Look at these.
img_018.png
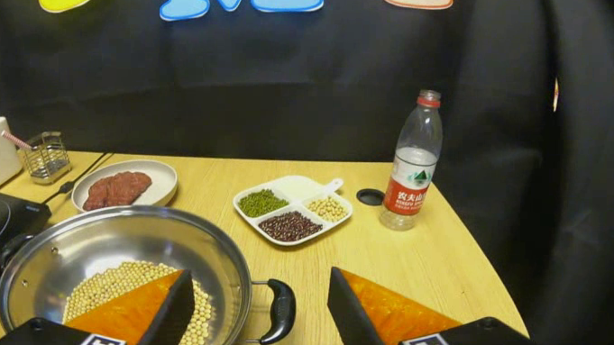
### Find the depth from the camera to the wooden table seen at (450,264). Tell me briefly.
Estimated at 35.2 centimeters.

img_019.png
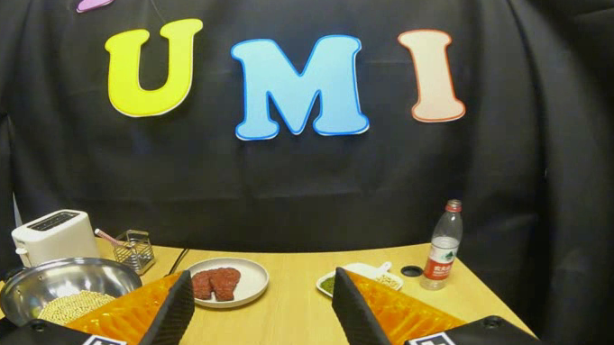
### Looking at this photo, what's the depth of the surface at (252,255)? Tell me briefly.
About 76.6 centimeters.

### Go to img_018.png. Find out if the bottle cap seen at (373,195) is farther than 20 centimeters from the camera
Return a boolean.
True

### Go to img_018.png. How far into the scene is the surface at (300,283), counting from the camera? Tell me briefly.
I'd say 33.0 centimeters.

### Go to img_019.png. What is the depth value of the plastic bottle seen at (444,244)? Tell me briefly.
52.9 centimeters or so.

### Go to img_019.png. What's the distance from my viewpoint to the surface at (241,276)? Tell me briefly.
Roughly 63.8 centimeters from the viewpoint.

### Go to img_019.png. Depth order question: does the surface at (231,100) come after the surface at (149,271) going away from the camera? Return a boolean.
True

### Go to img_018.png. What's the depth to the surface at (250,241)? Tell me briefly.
Roughly 39.9 centimeters from the viewpoint.

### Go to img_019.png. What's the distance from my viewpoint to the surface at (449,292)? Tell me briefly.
About 53.0 centimeters.

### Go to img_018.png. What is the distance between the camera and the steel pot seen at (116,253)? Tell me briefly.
I'd estimate 30.2 centimeters.

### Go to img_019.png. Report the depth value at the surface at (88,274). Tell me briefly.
38.7 centimeters, roughly.

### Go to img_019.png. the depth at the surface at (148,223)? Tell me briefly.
The surface at (148,223) sits about 78.8 centimeters away.

